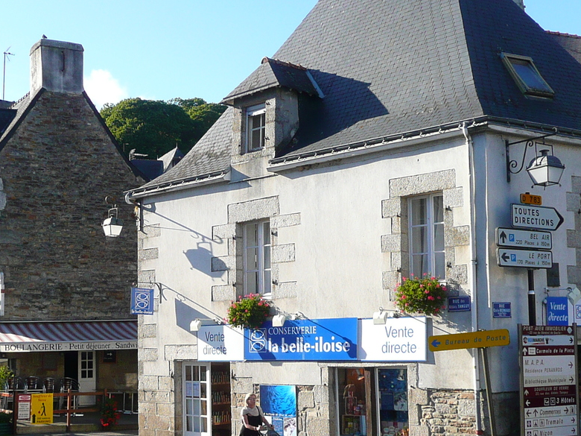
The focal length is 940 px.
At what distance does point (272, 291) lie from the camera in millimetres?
16201

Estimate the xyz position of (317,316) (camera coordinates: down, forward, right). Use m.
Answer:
(1.61, 15.33, 0.44)

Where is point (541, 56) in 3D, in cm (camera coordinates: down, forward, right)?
(-278, 1638, 431)

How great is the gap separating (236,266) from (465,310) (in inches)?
194

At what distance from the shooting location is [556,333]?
1385 cm

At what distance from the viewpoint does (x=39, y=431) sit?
22755 mm

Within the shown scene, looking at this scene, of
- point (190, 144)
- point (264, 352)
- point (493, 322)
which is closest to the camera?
point (493, 322)

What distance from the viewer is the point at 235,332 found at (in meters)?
16.6

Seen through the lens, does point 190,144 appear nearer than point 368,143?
No

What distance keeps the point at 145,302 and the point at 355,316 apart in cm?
523

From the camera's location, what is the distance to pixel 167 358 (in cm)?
1806

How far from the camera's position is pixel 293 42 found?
752 inches

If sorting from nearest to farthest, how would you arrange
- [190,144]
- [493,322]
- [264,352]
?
1. [493,322]
2. [264,352]
3. [190,144]

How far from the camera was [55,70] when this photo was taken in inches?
1121

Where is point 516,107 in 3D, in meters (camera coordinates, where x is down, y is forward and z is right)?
(-1.66, 14.31, 3.40)

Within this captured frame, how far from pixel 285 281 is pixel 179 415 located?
12.7 feet

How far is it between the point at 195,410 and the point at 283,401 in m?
2.63

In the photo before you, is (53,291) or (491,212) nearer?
(491,212)

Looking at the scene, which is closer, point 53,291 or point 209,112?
point 53,291

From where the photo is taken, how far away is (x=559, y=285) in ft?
47.1

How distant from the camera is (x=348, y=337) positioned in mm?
14676

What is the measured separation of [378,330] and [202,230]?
4.67 metres

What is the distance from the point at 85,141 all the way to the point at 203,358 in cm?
1327
